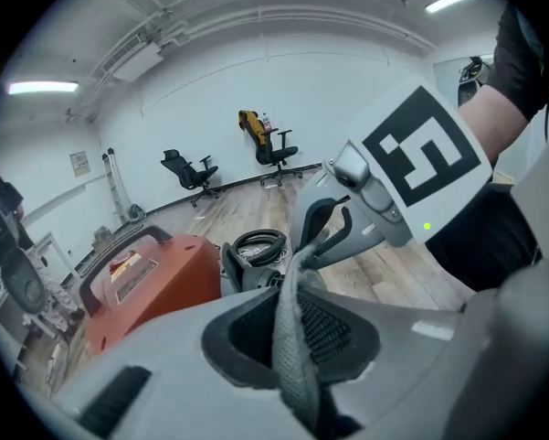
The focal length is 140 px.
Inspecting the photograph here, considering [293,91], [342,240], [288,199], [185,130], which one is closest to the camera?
[342,240]

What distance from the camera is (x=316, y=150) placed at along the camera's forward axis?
2.32 m

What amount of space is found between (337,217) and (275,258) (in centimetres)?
52.7

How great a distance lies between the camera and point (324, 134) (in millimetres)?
2165

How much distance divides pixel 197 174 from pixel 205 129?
85.9 centimetres

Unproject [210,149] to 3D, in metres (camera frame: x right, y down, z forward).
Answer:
(-1.186, -1.290, 2.267)

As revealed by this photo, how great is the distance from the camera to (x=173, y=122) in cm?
194.9

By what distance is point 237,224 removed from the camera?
3.777 feet

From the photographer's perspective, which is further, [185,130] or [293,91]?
[185,130]

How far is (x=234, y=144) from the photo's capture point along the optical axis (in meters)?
2.24

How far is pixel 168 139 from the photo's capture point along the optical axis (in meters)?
2.10

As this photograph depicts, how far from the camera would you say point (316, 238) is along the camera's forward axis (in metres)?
0.16

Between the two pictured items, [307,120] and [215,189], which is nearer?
[307,120]

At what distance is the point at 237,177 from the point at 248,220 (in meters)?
1.69

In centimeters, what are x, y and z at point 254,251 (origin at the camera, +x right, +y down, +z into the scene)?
(-11.3, 17.4, 76.1)

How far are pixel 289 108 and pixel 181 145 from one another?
2.09m

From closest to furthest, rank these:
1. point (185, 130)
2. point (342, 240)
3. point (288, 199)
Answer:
point (342, 240), point (288, 199), point (185, 130)

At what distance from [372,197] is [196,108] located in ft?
9.93

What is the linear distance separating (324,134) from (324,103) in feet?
1.86

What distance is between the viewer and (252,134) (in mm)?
1779

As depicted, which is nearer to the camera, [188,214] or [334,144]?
[188,214]

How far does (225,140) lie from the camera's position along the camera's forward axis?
7.221 feet

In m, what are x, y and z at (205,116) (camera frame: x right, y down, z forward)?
(-1.245, -1.815, 1.967)
